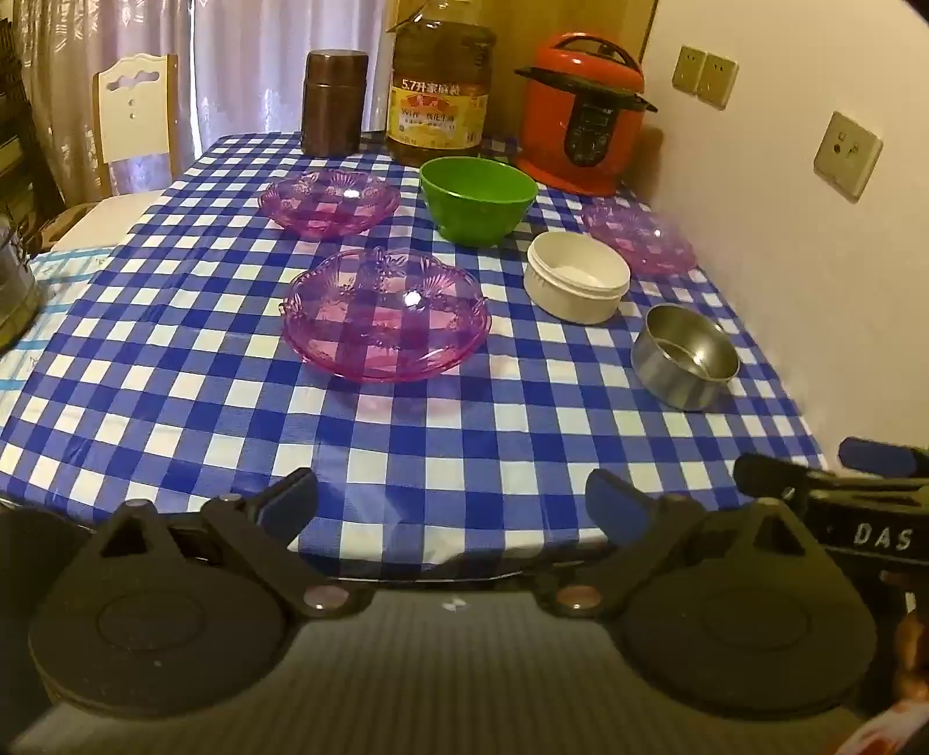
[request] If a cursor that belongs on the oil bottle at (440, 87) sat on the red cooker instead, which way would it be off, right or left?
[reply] right
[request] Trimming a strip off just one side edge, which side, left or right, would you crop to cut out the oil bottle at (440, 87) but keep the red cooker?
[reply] left
